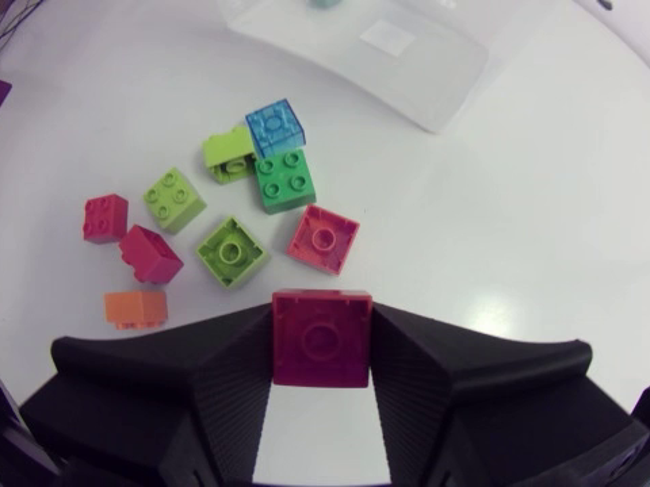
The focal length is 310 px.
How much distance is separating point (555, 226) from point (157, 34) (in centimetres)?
42.3

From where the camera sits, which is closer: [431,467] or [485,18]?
[431,467]

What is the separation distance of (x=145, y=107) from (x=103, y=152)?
0.055 m

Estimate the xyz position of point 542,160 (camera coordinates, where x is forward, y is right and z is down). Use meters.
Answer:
(0.203, 0.181, -0.067)

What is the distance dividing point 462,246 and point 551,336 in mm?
105

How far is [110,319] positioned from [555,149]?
0.365 meters

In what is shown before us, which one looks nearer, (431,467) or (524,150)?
(431,467)

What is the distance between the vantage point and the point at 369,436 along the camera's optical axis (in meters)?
0.170

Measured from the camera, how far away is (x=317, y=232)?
0.175 m

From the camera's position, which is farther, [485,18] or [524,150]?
[485,18]

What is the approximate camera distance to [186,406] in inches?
1.52

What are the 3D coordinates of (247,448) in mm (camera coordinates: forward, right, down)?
(67, -20, 55)

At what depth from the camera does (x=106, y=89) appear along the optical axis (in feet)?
0.741

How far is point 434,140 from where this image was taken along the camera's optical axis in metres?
0.207

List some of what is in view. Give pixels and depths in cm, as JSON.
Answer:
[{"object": "magenta duplo brick", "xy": [321, 337], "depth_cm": 9.4}, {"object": "loose bricks", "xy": [233, 253], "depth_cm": 17.8}]

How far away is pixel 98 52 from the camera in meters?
0.240

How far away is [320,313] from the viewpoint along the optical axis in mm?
94

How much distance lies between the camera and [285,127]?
0.187 metres
